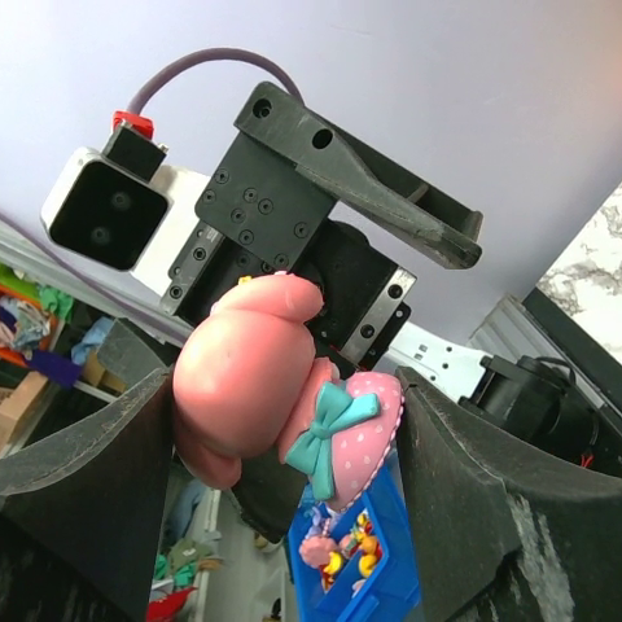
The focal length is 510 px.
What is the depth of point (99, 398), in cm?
245.6
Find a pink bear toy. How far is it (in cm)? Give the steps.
Location: (254, 391)
Edge pixels: (175, 366), (401, 409)
Size in pixels = √((401 - 175)² + (409 - 366)²) = 230 px
Actual size ≈ 5.8 cm
Distance = focal length · actual size / size in pixels = 510 · 5.8 / 230 = 12.9 cm
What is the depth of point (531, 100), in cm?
67.0
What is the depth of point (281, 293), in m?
0.128
